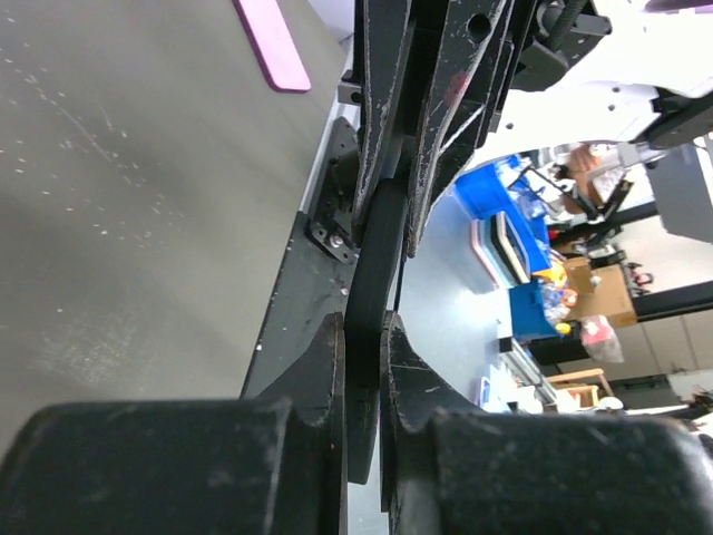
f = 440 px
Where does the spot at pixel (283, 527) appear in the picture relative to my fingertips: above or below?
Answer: Below.
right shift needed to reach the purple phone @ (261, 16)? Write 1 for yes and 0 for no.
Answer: 0
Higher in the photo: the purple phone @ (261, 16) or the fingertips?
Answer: The purple phone @ (261, 16).
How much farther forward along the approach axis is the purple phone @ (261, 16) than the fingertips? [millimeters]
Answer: ~423 millimeters.
